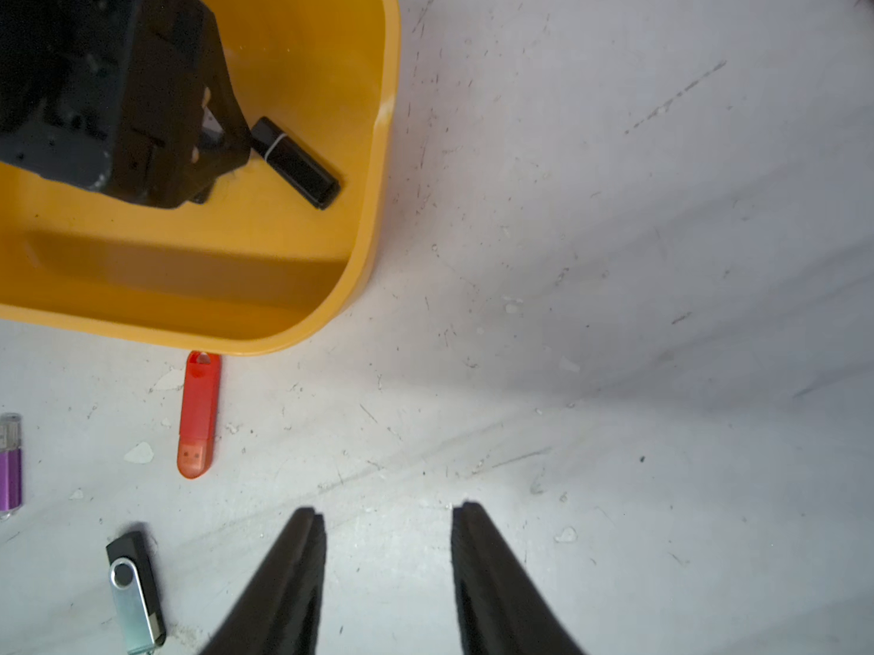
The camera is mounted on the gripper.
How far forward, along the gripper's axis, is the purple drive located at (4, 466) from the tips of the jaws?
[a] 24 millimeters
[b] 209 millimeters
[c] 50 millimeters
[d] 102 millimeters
[d] 102 millimeters
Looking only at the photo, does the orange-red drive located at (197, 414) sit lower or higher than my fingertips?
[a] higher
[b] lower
[a] higher
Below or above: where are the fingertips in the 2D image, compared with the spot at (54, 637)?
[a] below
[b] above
[b] above
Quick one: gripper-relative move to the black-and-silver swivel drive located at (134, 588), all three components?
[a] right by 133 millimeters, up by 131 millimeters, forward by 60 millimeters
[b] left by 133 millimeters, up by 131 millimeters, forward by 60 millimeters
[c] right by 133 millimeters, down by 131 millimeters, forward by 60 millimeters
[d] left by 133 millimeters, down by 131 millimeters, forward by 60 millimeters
[d] left by 133 millimeters, down by 131 millimeters, forward by 60 millimeters
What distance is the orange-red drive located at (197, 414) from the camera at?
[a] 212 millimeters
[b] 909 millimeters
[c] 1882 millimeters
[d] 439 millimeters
[a] 212 millimeters
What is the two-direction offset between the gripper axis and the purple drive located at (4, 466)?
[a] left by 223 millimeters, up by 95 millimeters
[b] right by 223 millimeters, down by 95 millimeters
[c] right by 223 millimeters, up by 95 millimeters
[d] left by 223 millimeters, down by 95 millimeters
[d] left by 223 millimeters, down by 95 millimeters
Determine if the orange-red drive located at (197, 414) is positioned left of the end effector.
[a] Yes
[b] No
[a] Yes
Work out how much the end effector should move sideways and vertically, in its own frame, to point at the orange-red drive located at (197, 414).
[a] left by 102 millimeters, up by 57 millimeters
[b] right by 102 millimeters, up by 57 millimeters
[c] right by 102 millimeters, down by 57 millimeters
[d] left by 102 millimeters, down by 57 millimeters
[d] left by 102 millimeters, down by 57 millimeters
